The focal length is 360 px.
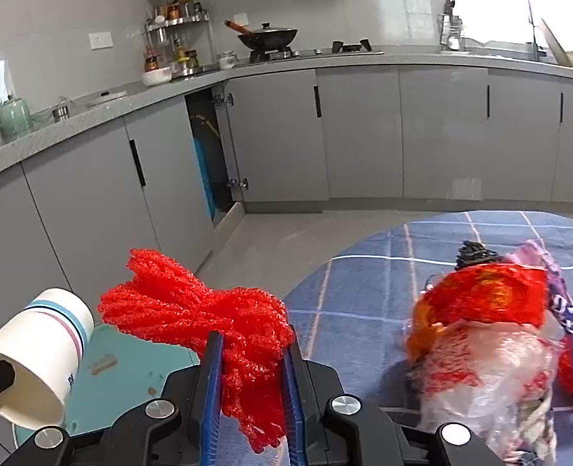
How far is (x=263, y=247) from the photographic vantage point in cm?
165.5

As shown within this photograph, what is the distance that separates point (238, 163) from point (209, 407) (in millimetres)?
1828

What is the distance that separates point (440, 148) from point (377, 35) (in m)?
0.819

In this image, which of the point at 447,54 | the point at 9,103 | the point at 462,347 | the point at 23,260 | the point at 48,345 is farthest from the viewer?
the point at 447,54

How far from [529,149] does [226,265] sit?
5.130ft

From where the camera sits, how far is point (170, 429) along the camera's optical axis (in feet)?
0.218

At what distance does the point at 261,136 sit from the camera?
1.745 metres

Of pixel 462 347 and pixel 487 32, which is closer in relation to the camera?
pixel 462 347

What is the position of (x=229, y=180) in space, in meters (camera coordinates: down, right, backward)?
(-0.278, -0.296, -1.896)

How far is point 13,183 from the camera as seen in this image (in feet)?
1.909

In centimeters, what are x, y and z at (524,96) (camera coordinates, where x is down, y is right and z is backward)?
(-64.0, 113.4, -135.5)

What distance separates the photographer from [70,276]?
751mm

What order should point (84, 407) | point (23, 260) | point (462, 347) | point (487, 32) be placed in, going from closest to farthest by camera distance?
point (462, 347), point (84, 407), point (23, 260), point (487, 32)

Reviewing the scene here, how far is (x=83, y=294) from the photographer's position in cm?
79.3

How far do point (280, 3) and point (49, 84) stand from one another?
4.539 ft

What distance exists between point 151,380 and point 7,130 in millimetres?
1126

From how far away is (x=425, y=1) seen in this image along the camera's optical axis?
170.6cm

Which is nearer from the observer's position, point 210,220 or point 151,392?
point 151,392

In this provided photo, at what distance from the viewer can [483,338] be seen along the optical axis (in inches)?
5.87

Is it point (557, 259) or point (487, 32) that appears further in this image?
point (487, 32)

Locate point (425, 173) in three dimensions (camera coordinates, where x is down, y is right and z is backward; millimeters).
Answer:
(-289, 683, -1676)

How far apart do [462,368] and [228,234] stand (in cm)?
165.0

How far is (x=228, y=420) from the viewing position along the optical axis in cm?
21.9
